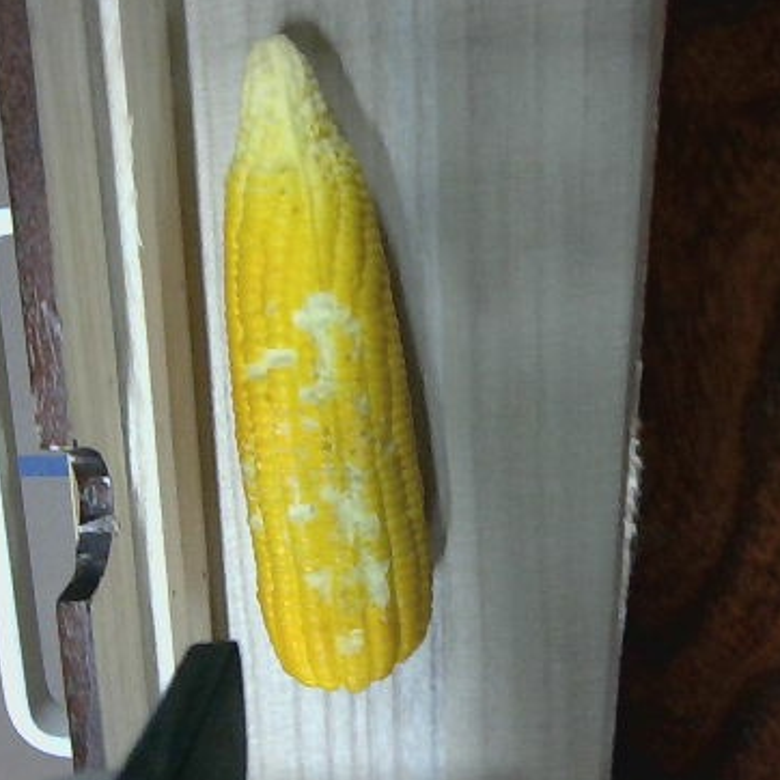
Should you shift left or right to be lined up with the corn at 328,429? left
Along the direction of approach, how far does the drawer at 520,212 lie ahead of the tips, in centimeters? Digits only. 13.7
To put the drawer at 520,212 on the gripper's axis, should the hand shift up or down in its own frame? up
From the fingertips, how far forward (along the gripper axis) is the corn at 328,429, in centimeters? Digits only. 9.2
